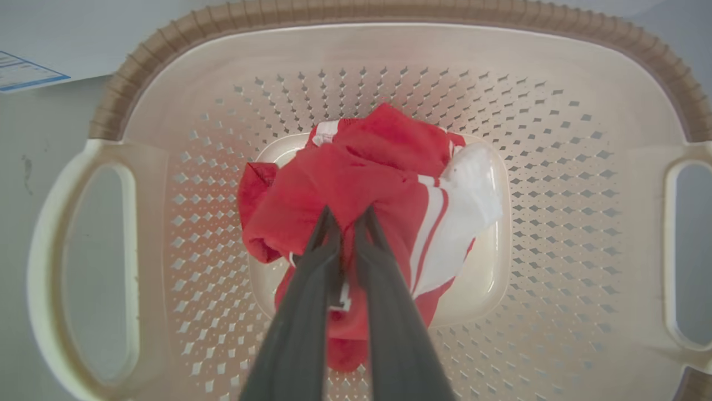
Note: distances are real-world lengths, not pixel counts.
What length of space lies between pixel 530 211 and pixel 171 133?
0.296 metres

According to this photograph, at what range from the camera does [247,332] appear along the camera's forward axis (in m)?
0.207

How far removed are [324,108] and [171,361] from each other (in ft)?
0.614

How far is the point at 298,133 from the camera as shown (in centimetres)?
25.1

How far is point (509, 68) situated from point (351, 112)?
0.116 m

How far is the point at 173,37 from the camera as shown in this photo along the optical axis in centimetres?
11.3

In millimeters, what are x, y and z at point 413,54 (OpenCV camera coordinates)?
(35, -81, 161)

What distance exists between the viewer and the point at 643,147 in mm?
166

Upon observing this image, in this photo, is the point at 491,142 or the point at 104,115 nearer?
the point at 104,115

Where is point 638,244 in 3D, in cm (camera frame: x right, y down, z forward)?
(18.8, 3.5, 17.3)

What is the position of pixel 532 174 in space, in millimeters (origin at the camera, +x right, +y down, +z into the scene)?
(168, -16, 256)

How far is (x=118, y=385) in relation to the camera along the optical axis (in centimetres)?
10.5

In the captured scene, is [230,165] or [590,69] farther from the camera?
[230,165]

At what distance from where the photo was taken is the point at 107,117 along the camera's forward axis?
102mm

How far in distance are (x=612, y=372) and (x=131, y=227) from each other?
0.956 ft

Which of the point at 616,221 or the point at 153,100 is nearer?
the point at 153,100

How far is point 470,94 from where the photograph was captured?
0.206 m

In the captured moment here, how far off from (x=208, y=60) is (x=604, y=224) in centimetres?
27.7

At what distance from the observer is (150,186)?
132 mm

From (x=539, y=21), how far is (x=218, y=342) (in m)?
0.260

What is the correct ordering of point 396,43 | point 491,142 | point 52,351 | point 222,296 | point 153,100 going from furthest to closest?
point 491,142 → point 222,296 → point 396,43 → point 153,100 → point 52,351

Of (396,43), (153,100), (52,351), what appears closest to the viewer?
(52,351)

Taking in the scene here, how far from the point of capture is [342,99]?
20.8 centimetres
